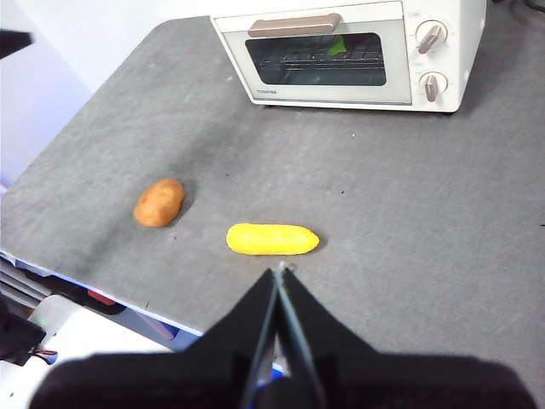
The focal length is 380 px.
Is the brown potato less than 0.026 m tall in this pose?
no
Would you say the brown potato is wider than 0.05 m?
yes
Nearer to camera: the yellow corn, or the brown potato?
the yellow corn
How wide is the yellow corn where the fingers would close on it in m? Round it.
0.04 m
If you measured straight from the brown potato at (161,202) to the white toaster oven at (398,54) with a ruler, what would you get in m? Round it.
0.41 m
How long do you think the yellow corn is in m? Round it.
0.13 m
